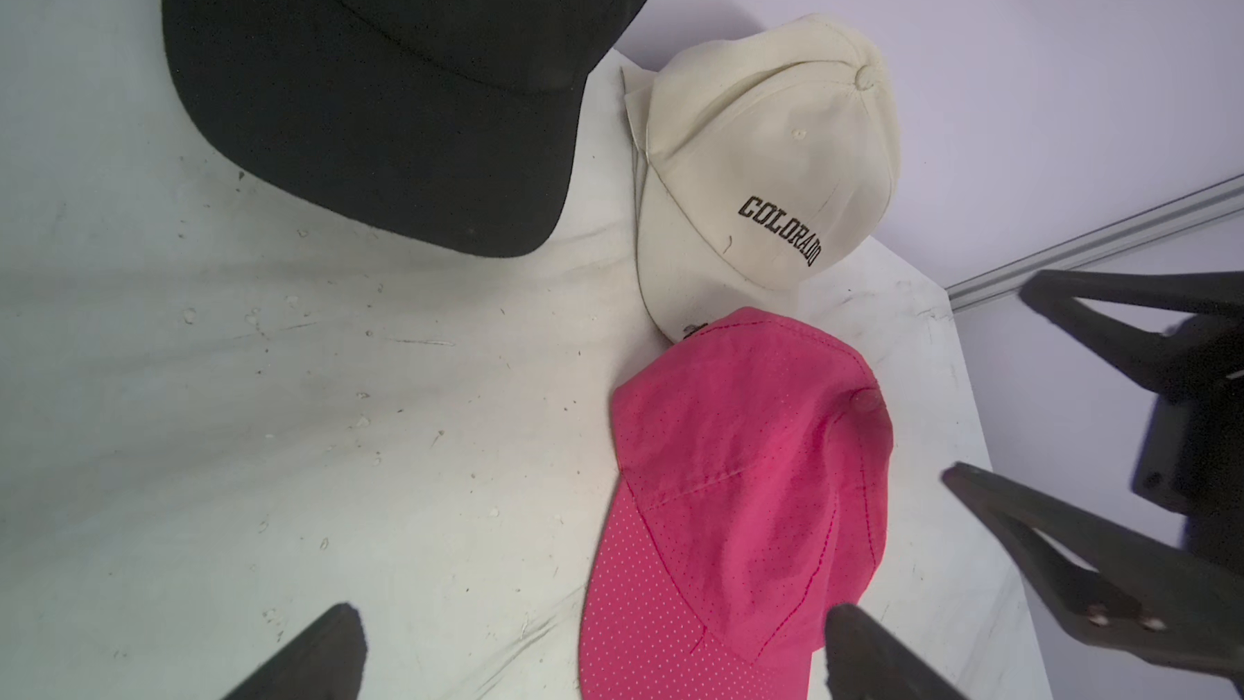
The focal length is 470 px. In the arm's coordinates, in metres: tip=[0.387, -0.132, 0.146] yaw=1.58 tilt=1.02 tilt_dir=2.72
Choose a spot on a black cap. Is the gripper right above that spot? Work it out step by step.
Black cap: pixel (385, 82)
Going straight down, the gripper lands at: (425, 609)
Gap right in the picture ~ -0.059 m
Gap up in the picture ~ 0.192 m
Picture right, in the arm's axes = (cos(yaw), sin(yaw)) = (cos(1.58), sin(1.58)) = (-0.009, 1.000)
Picture up, in the arm's axes = (-sin(yaw), cos(yaw)) = (-1.000, -0.009)
Move = gap right * picture right + gap up * picture up = -0.059 * (-0.009, 1.000) + 0.192 * (-1.000, -0.009) = (-0.191, -0.061) m
Goal = tip + move = (0.387, -0.132) + (-0.191, -0.061) = (0.196, -0.193) m
Length of the move = sqrt((-0.191)**2 + (-0.061)**2) = 0.201 m
Lined up (within 0.02 m)? 0.201 >= 0.02, so no
